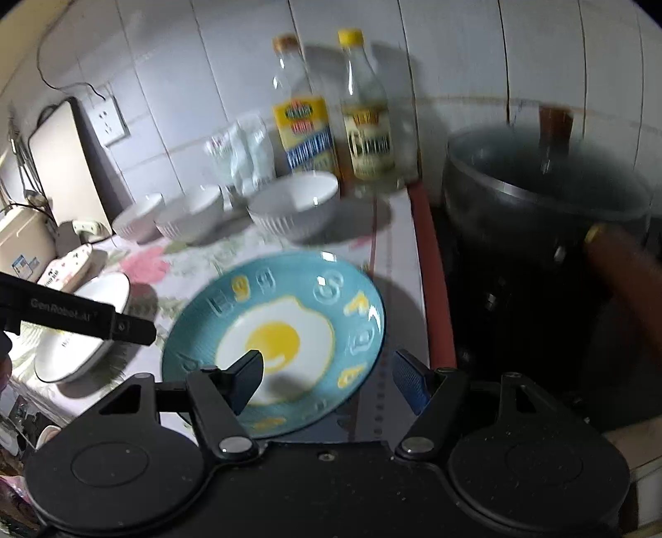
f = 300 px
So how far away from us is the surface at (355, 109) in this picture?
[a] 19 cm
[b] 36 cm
[b]
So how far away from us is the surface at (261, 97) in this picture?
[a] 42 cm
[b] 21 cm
[a]
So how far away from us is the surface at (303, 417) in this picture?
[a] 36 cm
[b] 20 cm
[b]
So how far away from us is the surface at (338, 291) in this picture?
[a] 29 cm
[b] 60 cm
[a]
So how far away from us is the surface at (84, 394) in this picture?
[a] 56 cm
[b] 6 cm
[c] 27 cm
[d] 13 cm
[c]
